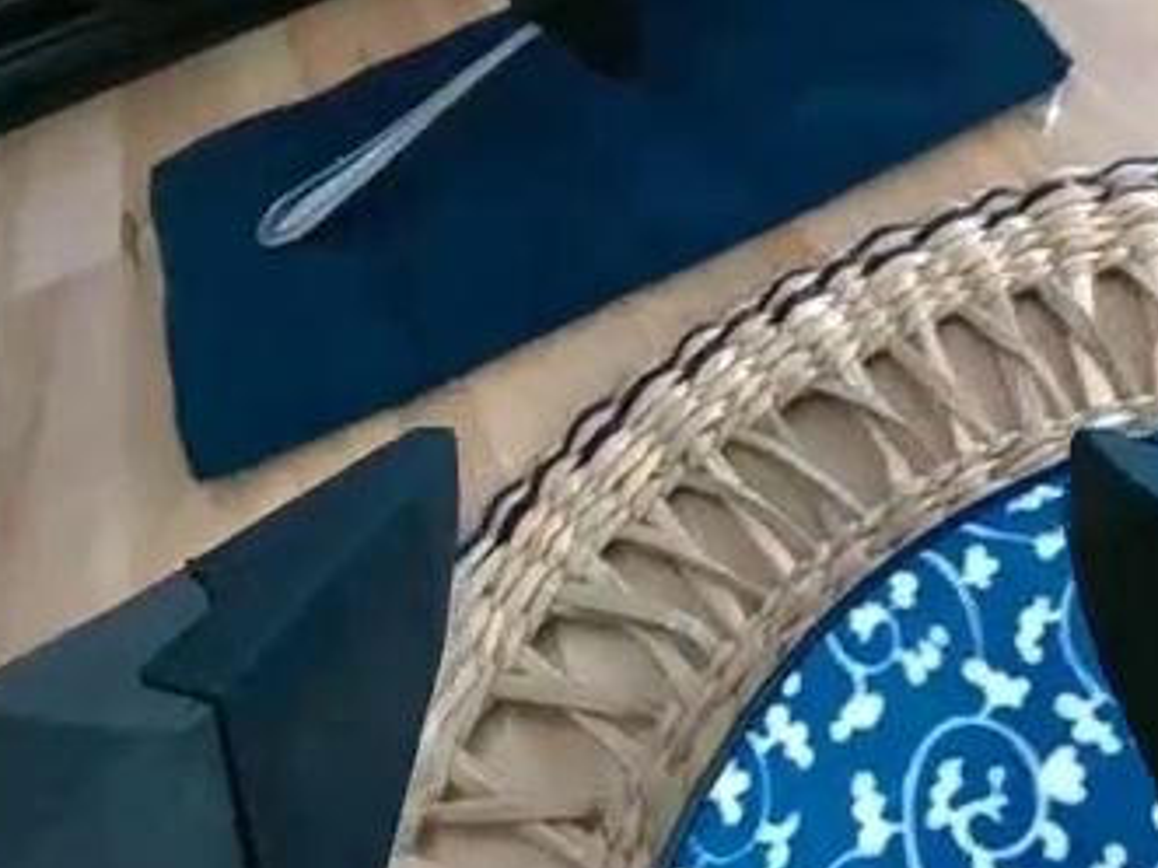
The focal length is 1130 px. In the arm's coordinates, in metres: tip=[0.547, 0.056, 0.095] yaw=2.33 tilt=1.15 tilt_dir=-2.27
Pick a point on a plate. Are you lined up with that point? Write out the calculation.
Plate: at (1002, 708)
Going straight down, the gripper lands at: (889, 814)
Offset right in the image ≈ 0.019 m
Offset up in the image ≈ 0.015 m
Image right, in the arm's axes = (cos(yaw), sin(yaw)) = (cos(2.33), sin(2.33)) = (-0.688, 0.725)
Image up, in the arm's axes = (-sin(yaw), cos(yaw)) = (-0.725, -0.688)
Move = offset right · image right + offset up · image up = 0.019 · (-0.688, 0.725) + 0.015 · (-0.725, -0.688) = (-0.024, 0.003) m
Target = tip + move = (0.547, 0.056) + (-0.024, 0.003) = (0.523, 0.059) m
Length of the move = √((-0.024)² + 0.003²) = 0.024 m
Lined up (within 0.02 m)? 0.024 ≥ 0.02, so no
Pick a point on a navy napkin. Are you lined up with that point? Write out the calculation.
Navy napkin: at (606, 183)
Going straight down, the gripper lands at: (889, 814)
Offset right in the image ≈ -0.054 m
Offset up in the image ≈ 0.166 m
Image right, in the arm's axes = (cos(yaw), sin(yaw)) = (cos(2.33), sin(2.33)) = (-0.688, 0.725)
Image up, in the arm's axes = (-sin(yaw), cos(yaw)) = (-0.725, -0.688)
Move = offset right · image right + offset up · image up = -0.054 · (-0.688, 0.725) + 0.166 · (-0.725, -0.688) = (-0.083, -0.153) m
Target = tip + move = (0.547, 0.056) + (-0.083, -0.153) = (0.464, -0.097) m
Length of the move = √((-0.083)² + (-0.153)²) = 0.174 m
Lined up (within 0.02 m)? 0.174 ≥ 0.02, so no
